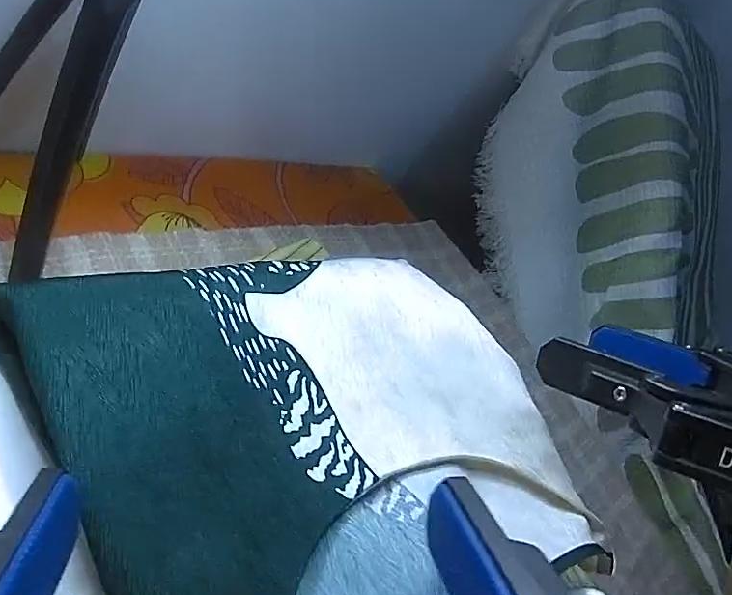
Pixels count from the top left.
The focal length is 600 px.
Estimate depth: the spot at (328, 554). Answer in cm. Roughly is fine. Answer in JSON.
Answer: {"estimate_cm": 18}
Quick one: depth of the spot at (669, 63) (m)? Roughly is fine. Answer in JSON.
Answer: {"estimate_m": 0.48}
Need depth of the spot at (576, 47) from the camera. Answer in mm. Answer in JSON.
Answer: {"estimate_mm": 498}
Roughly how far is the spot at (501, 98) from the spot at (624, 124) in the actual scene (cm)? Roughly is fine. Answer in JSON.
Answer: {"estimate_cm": 14}
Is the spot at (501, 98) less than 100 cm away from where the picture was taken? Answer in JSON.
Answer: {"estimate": true}
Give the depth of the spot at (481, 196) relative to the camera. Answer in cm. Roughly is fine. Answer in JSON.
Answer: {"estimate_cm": 58}
